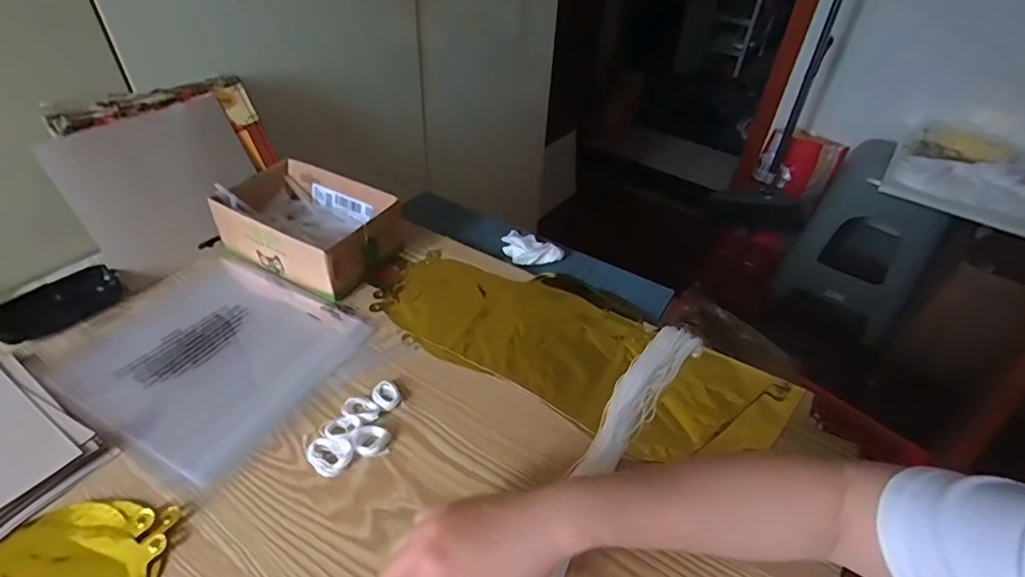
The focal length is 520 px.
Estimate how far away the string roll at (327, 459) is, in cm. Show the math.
Edge pixels: (305, 454), (354, 454)
Actual size ≈ 4.0 cm
Size in the image = 354 − 305 = 49 px
Depth = focal length × actual size / size in the image = 520 × 4.0 / 49 = 42.4 cm
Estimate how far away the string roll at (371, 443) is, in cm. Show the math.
Edge pixels: (351, 438), (391, 438)
Actual size ≈ 3.3 cm
Size in the image = 391 − 351 = 40 px
Depth = focal length × actual size / size in the image = 520 × 3.3 / 40 = 42.9 cm
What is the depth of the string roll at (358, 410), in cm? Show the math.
Edge pixels: (343, 404), (379, 416)
Actual size ≈ 3.4 cm
Size in the image = √((379 − 343)² + (416 − 404)²) = 38 px
Depth = focal length × actual size / size in the image = 520 × 3.4 / 38 = 46.5 cm
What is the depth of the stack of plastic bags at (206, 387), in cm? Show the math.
Edge pixels: (43, 378), (370, 328)
Actual size ≈ 32.8 cm
Size in the image = √((370 − 43)² + (378 − 328)²) = 331 px
Depth = focal length × actual size / size in the image = 520 × 32.8 / 331 = 51.5 cm
